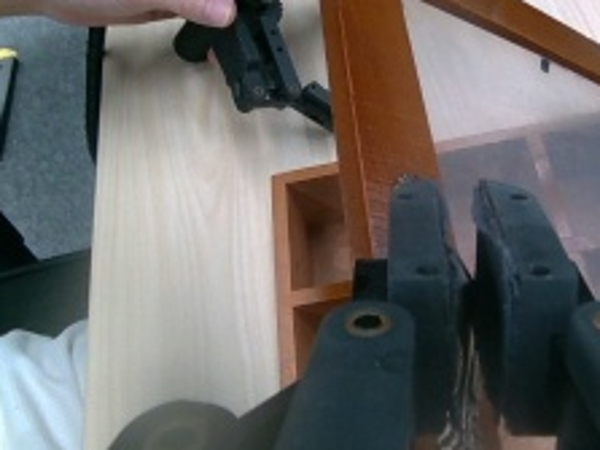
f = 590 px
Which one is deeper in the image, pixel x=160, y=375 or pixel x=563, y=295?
pixel x=160, y=375
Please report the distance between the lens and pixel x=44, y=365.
42.4 cm
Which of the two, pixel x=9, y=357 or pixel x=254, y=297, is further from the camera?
pixel x=9, y=357
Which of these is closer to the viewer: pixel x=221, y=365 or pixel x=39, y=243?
pixel x=221, y=365
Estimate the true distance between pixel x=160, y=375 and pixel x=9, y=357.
16.9 cm
